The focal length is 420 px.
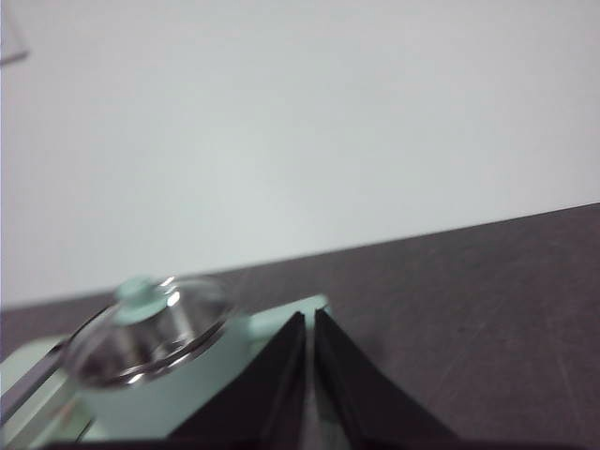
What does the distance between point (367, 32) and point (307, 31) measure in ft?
0.310

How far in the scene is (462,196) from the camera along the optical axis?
2.441 feet

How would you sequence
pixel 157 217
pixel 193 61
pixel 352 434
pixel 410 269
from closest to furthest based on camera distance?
pixel 352 434
pixel 410 269
pixel 193 61
pixel 157 217

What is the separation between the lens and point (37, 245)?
885 millimetres

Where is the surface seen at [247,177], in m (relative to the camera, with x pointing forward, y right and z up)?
(0.781, -0.112, 0.085)

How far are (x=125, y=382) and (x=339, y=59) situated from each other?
0.563 metres

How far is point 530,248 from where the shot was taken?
63.7 centimetres

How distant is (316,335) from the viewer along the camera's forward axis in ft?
0.346

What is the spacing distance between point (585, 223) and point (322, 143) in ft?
1.446

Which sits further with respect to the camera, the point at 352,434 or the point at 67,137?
the point at 67,137

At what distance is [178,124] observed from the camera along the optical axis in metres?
0.756

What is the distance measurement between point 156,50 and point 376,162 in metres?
0.420

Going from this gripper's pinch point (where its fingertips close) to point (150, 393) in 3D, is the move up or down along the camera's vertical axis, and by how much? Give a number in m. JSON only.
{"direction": "down", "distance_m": 0.101}

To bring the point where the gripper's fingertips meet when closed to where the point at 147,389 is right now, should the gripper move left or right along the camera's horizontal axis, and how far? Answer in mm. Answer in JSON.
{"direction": "left", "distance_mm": 123}

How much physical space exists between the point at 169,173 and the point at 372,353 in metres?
0.510

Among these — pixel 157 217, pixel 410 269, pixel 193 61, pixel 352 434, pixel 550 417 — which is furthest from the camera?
pixel 157 217

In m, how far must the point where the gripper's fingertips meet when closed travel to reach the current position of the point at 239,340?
0.280

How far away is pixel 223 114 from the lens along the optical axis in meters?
0.740

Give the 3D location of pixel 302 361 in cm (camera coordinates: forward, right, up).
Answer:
(10.5, -0.1, -3.4)

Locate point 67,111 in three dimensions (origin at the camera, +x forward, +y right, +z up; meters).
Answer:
(0.772, -0.435, 0.204)

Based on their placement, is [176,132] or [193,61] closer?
[193,61]

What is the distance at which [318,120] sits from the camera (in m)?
0.727

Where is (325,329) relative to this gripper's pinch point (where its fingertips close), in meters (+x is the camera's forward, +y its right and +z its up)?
(-0.017, 0.004, 0.003)

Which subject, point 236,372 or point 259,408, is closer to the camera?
point 259,408

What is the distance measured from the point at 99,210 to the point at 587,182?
889mm

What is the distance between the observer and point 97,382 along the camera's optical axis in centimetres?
32.5

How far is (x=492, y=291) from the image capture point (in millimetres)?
562
